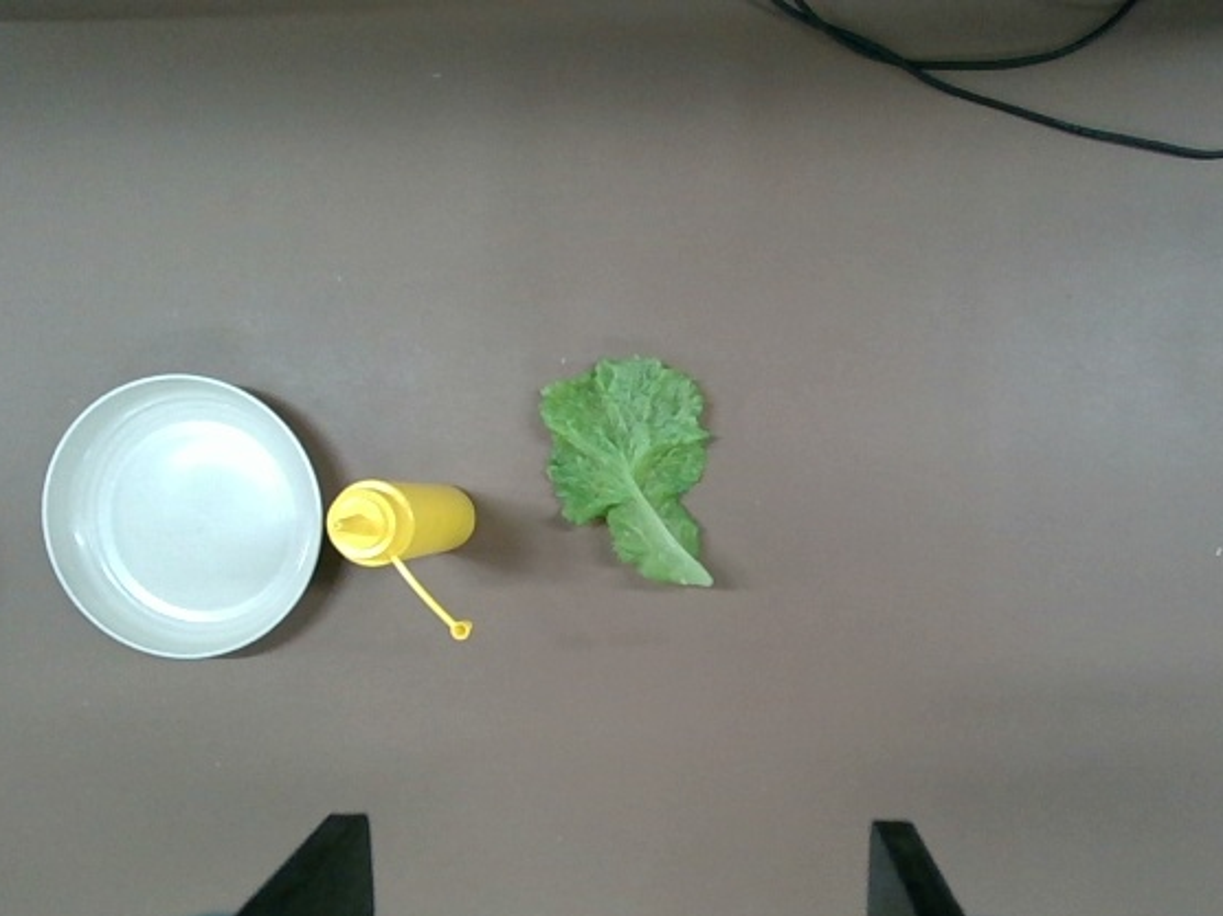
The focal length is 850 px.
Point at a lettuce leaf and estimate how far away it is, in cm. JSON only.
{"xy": [626, 429], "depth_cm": 58.2}
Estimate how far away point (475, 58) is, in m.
0.589
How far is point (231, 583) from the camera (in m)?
0.607
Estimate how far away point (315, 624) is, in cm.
61.4
